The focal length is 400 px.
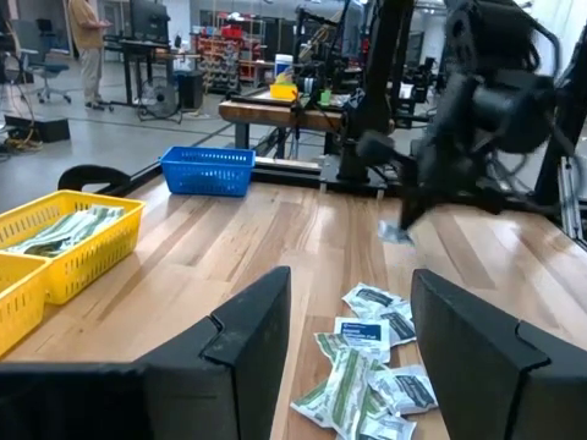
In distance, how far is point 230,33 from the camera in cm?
393.4

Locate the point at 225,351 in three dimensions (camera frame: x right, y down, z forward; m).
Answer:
(-0.010, 0.021, 0.062)

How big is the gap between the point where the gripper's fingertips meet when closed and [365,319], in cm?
29.4

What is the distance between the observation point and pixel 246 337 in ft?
0.22

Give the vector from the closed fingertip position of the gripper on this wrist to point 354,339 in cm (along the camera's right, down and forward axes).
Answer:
(3.7, 8.8, 24.7)

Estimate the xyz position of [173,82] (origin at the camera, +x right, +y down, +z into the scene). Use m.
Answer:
(-1.202, -1.384, 4.092)

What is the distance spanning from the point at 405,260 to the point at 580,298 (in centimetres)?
21.0

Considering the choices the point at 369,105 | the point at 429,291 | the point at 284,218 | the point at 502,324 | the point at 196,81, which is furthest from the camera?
the point at 196,81

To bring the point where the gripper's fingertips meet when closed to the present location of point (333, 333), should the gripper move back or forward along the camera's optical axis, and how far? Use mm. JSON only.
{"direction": "forward", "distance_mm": 261}

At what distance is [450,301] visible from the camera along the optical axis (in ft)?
0.27

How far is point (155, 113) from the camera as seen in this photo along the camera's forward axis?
4.26 metres

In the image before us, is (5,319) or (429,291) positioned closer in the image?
(429,291)

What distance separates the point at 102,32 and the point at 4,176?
1.89 m

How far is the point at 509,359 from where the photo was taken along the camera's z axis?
0.197 ft

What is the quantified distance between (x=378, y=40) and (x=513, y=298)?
436mm

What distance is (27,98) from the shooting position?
3.99 m

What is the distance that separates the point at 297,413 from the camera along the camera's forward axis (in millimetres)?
283

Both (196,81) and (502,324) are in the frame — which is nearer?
(502,324)

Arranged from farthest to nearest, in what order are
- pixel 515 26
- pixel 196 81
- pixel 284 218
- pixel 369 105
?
1. pixel 196 81
2. pixel 369 105
3. pixel 284 218
4. pixel 515 26

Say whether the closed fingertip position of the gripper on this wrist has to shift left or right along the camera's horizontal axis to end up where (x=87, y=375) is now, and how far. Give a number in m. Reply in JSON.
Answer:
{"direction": "left", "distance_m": 0.036}

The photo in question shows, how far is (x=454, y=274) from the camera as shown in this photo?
1.597ft

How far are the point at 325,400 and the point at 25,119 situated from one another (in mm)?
4070

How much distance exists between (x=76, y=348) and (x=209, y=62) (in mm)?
4137

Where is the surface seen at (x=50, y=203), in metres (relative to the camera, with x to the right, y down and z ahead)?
(-0.285, -0.019, 0.487)

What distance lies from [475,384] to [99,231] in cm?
41.7

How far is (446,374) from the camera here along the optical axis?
81 mm
